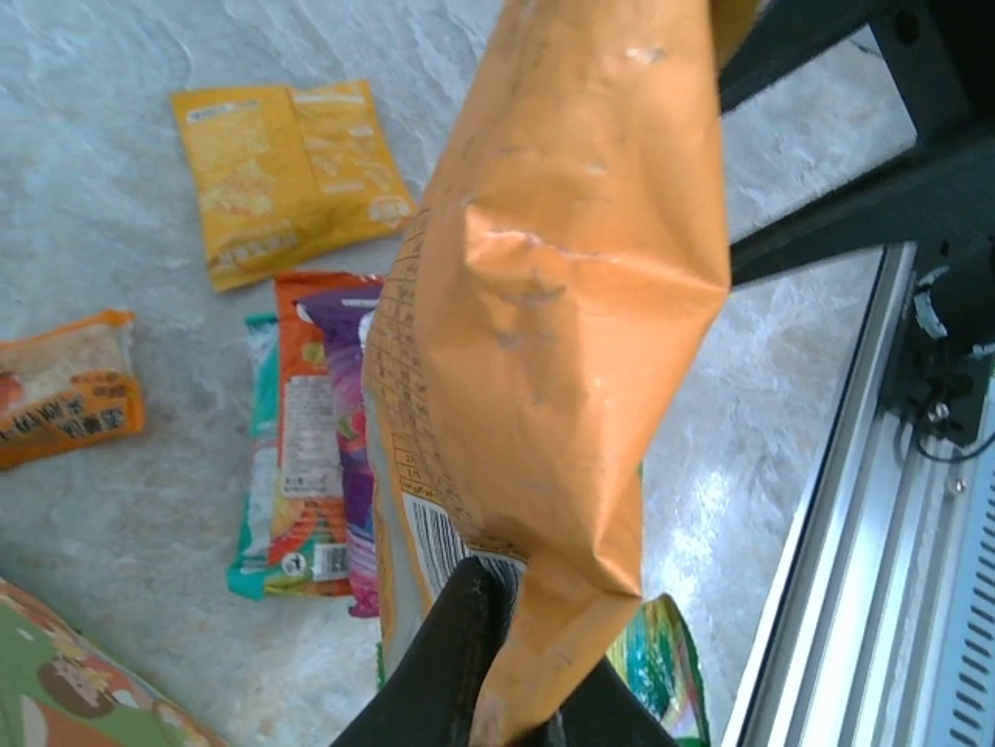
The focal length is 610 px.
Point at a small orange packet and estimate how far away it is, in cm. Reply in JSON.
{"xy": [62, 410], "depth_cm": 31.4}
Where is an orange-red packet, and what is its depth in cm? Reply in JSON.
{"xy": [311, 467], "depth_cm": 29.0}
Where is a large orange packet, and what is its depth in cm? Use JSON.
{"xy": [544, 358], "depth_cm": 6.7}
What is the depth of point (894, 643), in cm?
36.5
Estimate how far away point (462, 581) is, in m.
0.082
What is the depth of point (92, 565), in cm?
30.9
